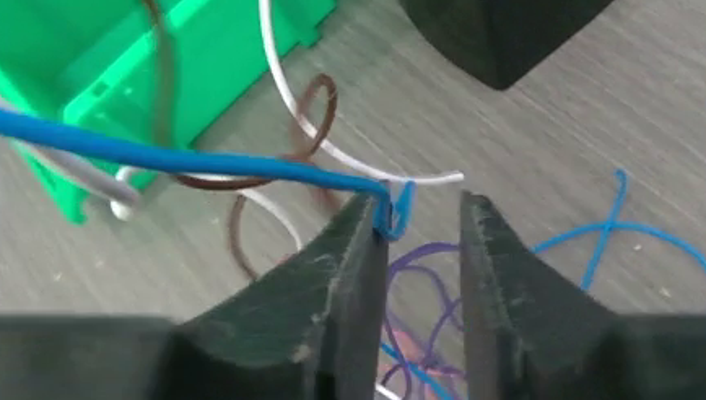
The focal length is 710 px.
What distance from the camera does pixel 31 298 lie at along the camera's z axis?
376 millimetres

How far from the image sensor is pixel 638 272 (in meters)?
0.29

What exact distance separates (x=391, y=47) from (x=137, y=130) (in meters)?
0.13

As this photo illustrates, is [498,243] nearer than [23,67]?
Yes

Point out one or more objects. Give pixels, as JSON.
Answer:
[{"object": "blue wire", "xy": [62, 134]}]

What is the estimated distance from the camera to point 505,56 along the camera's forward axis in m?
0.32

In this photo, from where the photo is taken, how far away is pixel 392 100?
35.4 centimetres

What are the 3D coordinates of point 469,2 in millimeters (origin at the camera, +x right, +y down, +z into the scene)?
(50, -85, 293)

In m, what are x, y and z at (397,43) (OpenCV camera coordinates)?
(0.024, -0.083, 0.365)

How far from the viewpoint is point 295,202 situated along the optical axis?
350mm

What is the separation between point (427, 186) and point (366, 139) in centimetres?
4.1

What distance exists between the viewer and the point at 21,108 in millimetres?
364

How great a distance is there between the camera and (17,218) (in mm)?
397

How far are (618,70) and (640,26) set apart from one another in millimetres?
27

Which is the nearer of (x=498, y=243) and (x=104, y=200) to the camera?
(x=498, y=243)

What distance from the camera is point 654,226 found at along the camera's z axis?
0.961 feet

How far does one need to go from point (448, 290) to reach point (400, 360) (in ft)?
0.12

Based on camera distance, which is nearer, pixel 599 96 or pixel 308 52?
pixel 599 96
